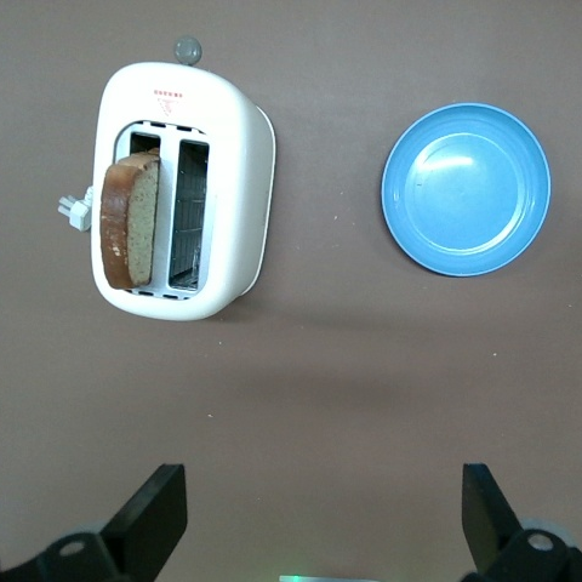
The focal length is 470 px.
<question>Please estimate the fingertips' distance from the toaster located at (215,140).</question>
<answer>About 0.321 m</answer>
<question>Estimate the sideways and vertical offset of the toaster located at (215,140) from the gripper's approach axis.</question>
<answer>Left: 0.109 m, up: 0.173 m</answer>
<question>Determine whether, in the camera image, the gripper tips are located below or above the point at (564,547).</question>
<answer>Above</answer>
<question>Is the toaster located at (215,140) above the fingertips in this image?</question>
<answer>Yes</answer>
